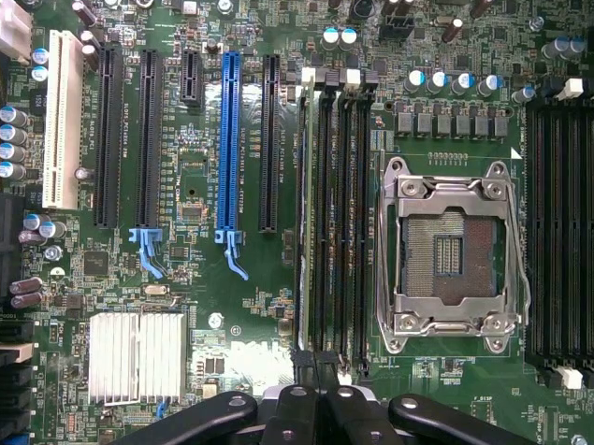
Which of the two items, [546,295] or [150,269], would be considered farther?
[546,295]

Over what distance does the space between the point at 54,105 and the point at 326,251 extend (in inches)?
5.96

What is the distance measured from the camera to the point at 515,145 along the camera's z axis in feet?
0.662

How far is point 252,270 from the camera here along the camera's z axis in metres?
0.191

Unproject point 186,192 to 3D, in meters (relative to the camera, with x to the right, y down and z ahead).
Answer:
(-0.057, -0.016, 0.191)

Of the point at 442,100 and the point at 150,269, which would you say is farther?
the point at 442,100

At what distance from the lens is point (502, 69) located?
0.666ft

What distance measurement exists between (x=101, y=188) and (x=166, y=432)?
0.460ft

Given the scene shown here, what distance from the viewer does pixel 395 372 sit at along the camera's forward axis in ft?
0.632

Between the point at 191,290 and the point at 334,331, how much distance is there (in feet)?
0.251

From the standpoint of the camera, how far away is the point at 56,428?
182mm

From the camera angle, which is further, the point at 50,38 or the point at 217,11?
the point at 217,11

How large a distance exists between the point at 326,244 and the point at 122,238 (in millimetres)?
105

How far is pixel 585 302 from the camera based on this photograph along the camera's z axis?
19.6 cm

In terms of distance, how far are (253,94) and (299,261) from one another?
0.091 m

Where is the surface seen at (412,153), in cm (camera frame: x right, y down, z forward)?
(6.2, -3.7, 19.8)

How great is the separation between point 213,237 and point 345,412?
122 millimetres

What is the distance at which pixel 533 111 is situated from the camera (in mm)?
198

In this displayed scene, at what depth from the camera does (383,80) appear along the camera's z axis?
0.199 metres

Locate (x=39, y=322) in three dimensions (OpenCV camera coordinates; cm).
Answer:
(-13.1, 5.1, 18.4)

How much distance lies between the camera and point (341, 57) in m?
0.198
